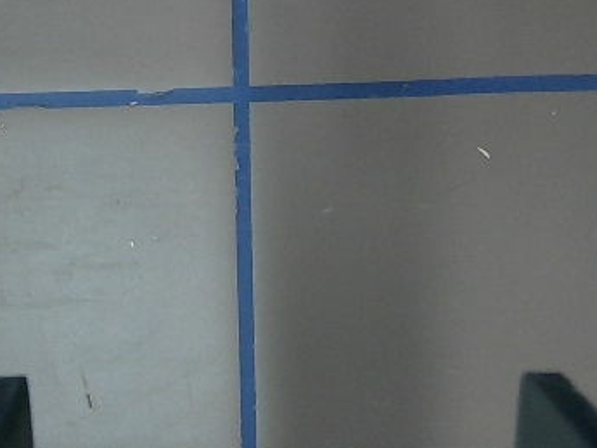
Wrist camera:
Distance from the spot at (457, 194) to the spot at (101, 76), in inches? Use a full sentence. Going straight from the spot at (101, 76) to the spot at (457, 194) covers 9.1 inches.
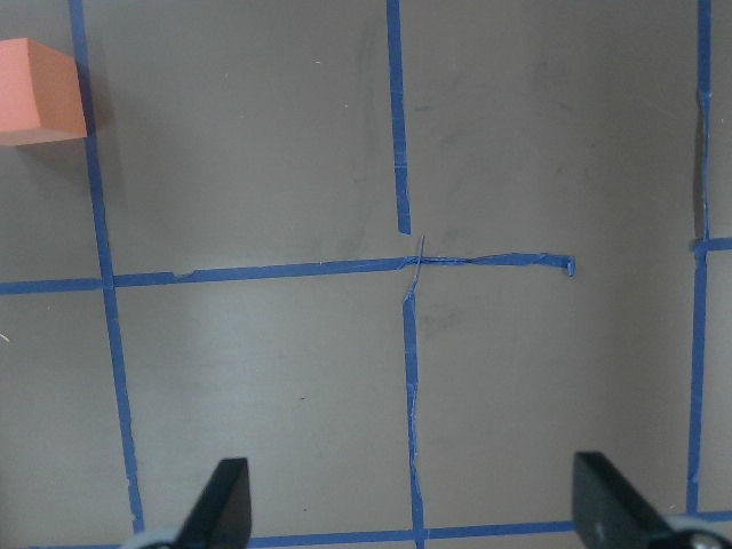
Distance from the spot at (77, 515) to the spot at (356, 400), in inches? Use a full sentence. Going straight from the spot at (356, 400) to the spot at (77, 515) covers 10.6 inches.
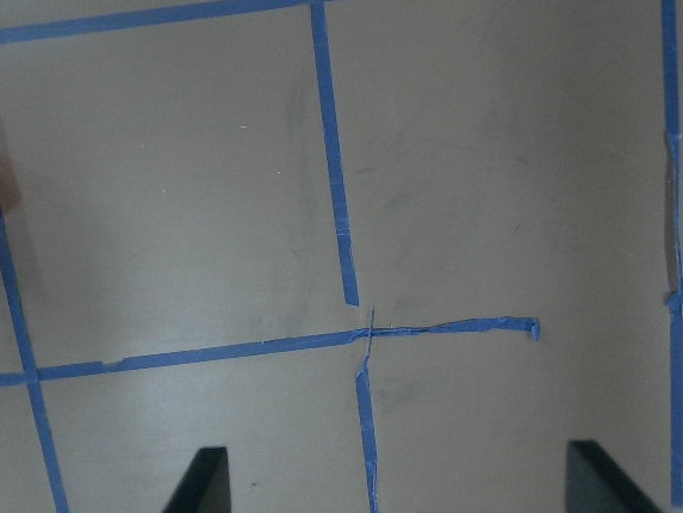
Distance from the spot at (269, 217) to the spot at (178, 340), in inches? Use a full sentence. Going straight from the spot at (178, 340) to the spot at (269, 217) covers 4.5 inches.
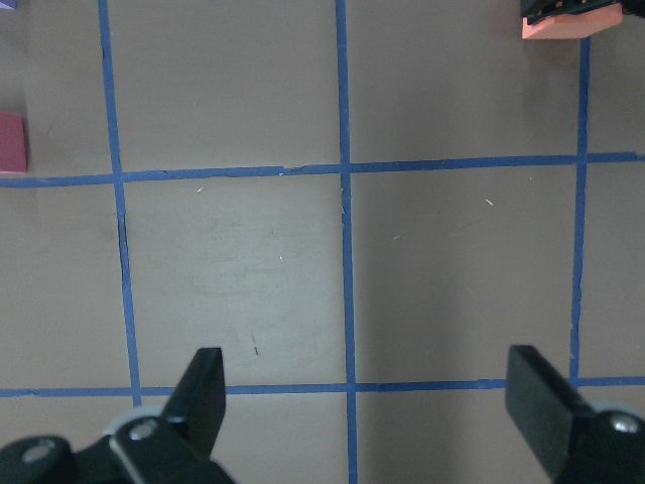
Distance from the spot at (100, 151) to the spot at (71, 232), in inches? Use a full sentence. Going straight from the spot at (71, 232) to the spot at (100, 151) covers 3.7 inches.
